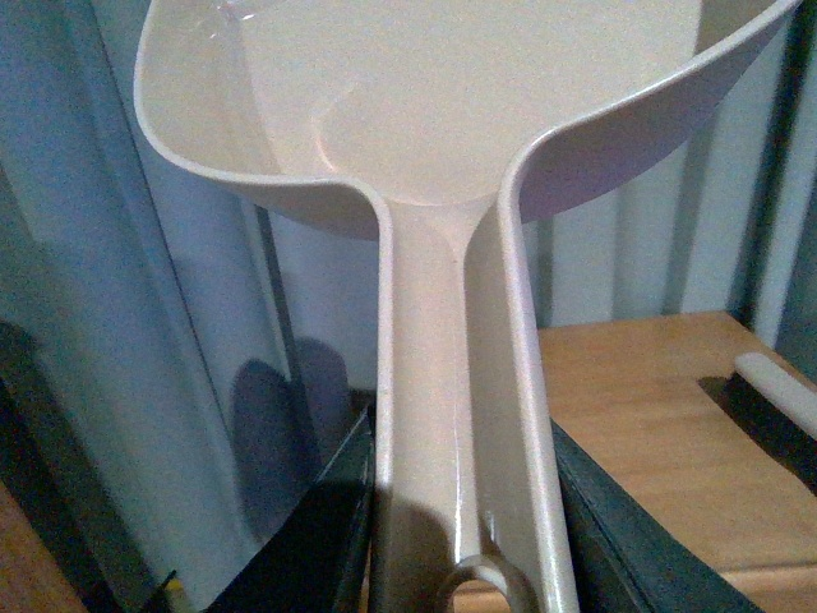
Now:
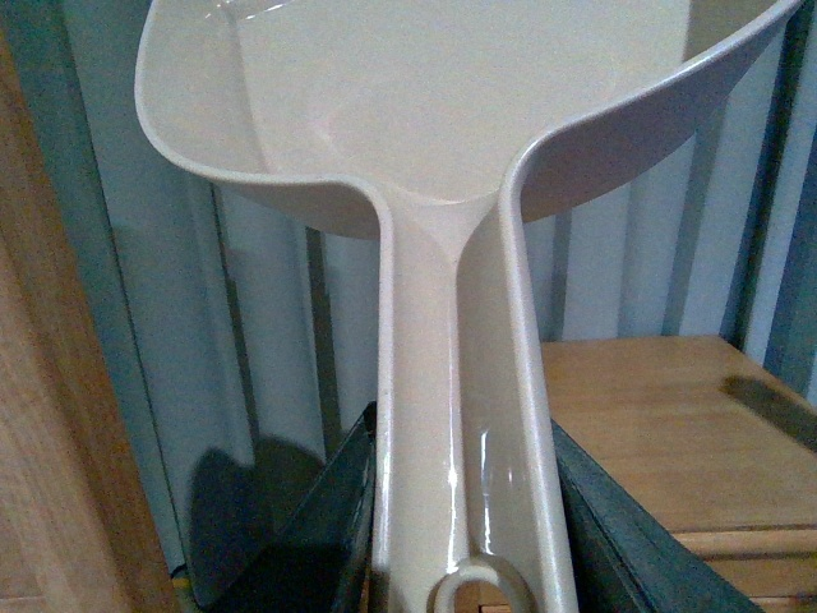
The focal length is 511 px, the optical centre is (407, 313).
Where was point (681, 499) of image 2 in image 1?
[677, 529]
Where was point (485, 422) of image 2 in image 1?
moved
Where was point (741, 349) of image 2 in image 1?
[749, 327]
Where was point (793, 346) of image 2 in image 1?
[807, 323]
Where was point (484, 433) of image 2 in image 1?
moved
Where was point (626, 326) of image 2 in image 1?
[622, 307]
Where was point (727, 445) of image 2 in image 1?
[730, 456]
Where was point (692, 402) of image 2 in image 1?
[693, 401]
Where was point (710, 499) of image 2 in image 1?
[710, 529]
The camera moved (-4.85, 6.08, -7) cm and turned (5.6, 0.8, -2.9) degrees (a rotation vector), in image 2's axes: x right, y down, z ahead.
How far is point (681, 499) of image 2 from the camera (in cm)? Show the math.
Same point in image 1: (677, 529)
Lens distortion: small
Corrected for the turn = (677, 529) rotated by (-5.6, -0.8, 2.9) degrees = (668, 603)
Shift in y = 603 - 499 = 104 px
Pixels from centre = 603 - 313 = 290 px
Depth = (focal length * move down - pixels from centre * move ahead) / shift = (511 * 6.08 - 290 * (-7)) / 104 = (3106.88 - (-2030)) / 104 = 5136.88 / 104 = 49.4 cm
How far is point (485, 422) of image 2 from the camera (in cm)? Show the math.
Same point in image 1: it moved, so can't triangulate
Depth by eye ≈ 8.8 cm
